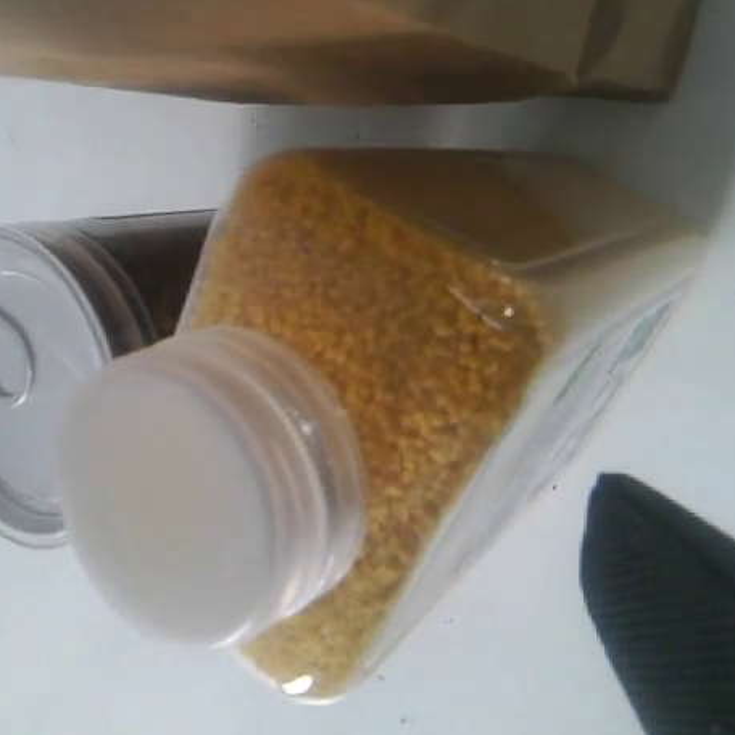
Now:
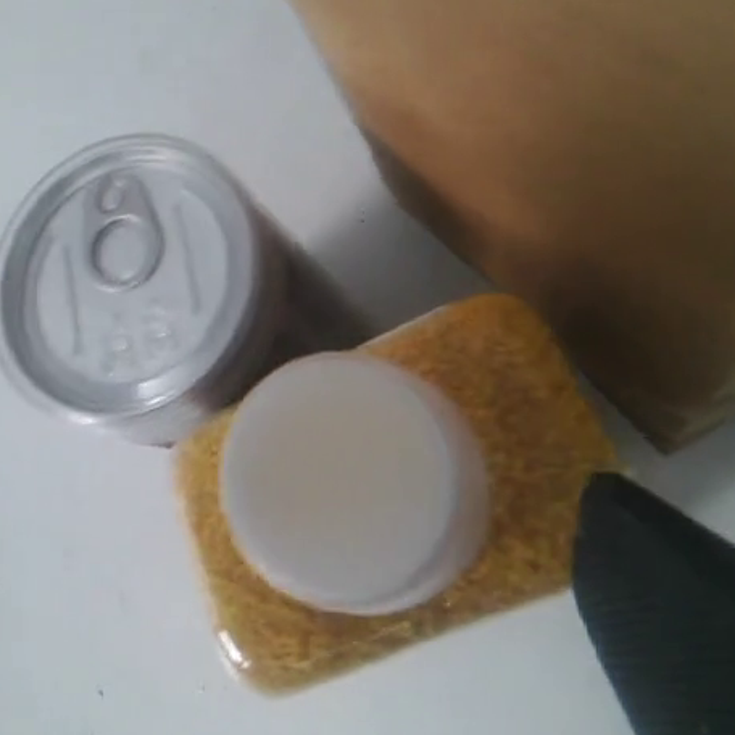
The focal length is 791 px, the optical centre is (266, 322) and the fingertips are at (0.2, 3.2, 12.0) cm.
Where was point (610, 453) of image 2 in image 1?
[445, 257]
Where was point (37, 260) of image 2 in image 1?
out of view
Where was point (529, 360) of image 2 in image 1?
[319, 215]
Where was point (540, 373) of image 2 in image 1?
[335, 220]
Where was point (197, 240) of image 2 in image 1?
[40, 305]
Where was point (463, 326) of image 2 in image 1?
[247, 223]
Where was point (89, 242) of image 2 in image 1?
out of view
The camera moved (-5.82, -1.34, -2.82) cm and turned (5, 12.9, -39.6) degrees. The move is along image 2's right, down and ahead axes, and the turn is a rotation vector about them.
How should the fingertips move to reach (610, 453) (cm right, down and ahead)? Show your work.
In image 1: (445, 257)
Lens distortion: small
Without the rotation = (445, 257) rotated by (-5, -12.9, 39.6) degrees = (255, 389)
Disparity in x = 255 - 610 = -355 px
Pixels from centre = 255 - 266 = -11 px
Depth = (focal length * move right - pixels from centre * move ahead) / disparity = (791 * (-5.82) - (-11) * (-2.82)) / (-355) = (-4603.62 - 31.02) / (-355) = -4634.64 / (-355) = 13.1 cm
Right of the camera = (x - centre x) * depth / focal length = (610 - 266) * 13.1 / 791 = 5.7 cm
Down from the camera = (y - centre y) * depth / focal length = (453 - 322) * 13.1 / 791 = 2.2 cm
Offset = (right, down, depth) - fingertips = (5.7, 2.2, 13.1) - (0.2, 3.2, 12.0) = (5.5, -1.0, 1.1) cm
Between the fingers? no
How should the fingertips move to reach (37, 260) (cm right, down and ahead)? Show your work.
In image 1: out of view, so can't triangulate
Estimated depth: about 20.1 cm
Right of the camera = (x - centre x) * depth / focal length = (37 - 266) * 20.1 / 791 = -5.8 cm
Down from the camera = (y - centre y) * depth / focal length = (260 - 322) * 20.1 / 791 = -1.6 cm
Offset = (right, down, depth) - fingertips = (-5.8, -1.6, 20.1) - (0.2, 3.2, 12.0) = (-6.0, -4.8, 8.1) cm
Between the fingers? no
